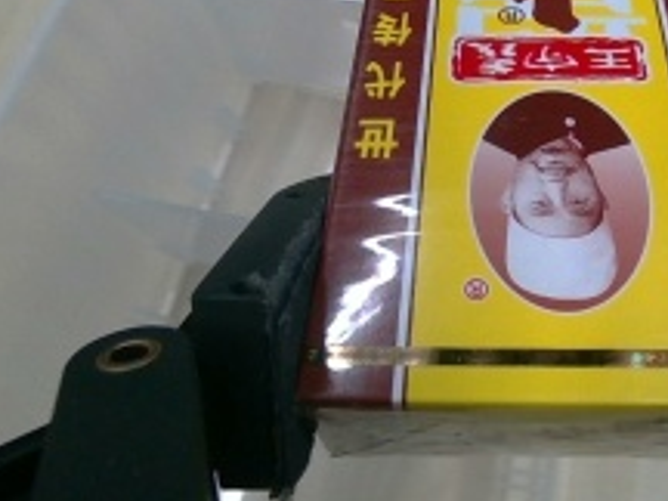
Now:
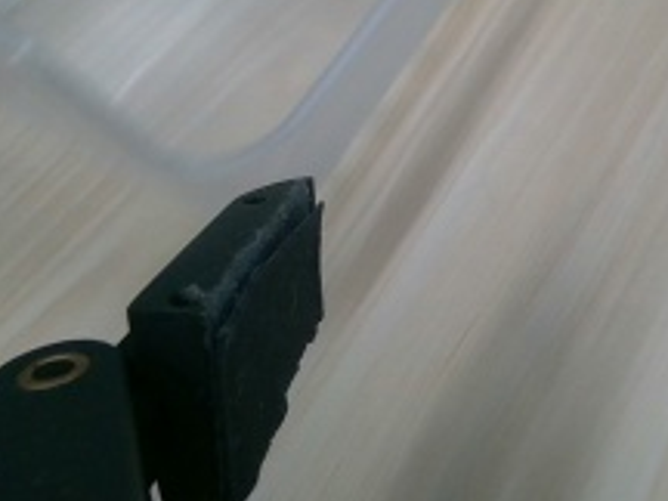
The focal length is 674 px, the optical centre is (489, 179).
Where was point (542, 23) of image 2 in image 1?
hidden
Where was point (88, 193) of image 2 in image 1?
out of view
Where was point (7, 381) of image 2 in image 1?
on the gripper
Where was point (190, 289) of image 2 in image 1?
on the gripper
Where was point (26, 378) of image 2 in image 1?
on the gripper
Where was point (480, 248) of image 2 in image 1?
out of view
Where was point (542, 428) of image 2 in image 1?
out of view
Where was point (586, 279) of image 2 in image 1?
out of view
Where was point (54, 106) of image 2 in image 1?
out of view
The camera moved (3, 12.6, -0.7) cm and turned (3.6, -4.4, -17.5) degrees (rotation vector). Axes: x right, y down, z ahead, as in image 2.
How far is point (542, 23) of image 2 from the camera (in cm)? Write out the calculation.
In image 1: hidden, so can't triangulate
Depth ≈ 22.8 cm
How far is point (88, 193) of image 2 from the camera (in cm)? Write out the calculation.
In image 1: out of view, so can't triangulate
Depth ≈ 18.8 cm
